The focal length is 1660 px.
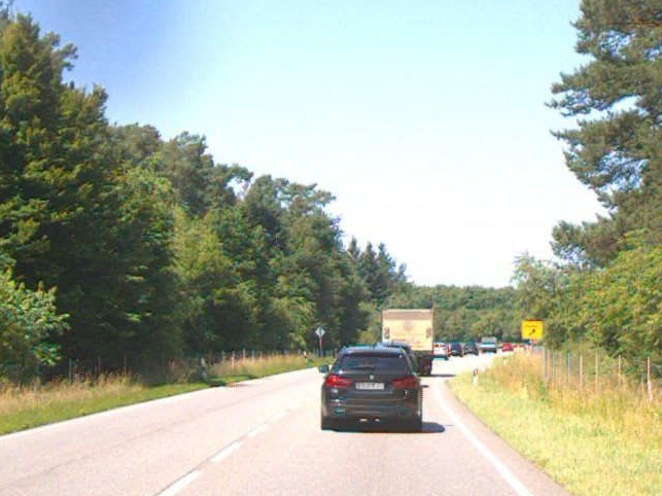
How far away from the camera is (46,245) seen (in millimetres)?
56313

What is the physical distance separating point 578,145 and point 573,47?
7.93 meters

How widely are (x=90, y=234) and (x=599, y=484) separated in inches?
1665

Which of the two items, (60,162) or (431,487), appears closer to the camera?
(431,487)

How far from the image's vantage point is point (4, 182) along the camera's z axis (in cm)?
5659

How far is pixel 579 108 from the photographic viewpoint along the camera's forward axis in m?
72.9

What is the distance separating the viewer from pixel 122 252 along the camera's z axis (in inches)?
2420

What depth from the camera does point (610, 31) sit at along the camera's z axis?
211 feet

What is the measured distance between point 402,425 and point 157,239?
4108cm

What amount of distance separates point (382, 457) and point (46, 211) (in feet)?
116

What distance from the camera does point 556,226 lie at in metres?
61.3

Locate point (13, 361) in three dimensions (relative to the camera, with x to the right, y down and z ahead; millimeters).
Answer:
(-9448, 3258, 49854)

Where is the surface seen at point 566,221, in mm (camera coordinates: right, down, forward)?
(8386, -901, 58935)

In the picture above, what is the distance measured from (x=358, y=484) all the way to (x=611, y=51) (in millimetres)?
46453

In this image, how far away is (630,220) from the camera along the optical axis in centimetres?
5813

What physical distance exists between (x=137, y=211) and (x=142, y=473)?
50456mm

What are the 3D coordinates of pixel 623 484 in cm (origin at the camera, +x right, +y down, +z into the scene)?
(292, 225, 1645)

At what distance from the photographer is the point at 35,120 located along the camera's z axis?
2226 inches

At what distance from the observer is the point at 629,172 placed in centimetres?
6214
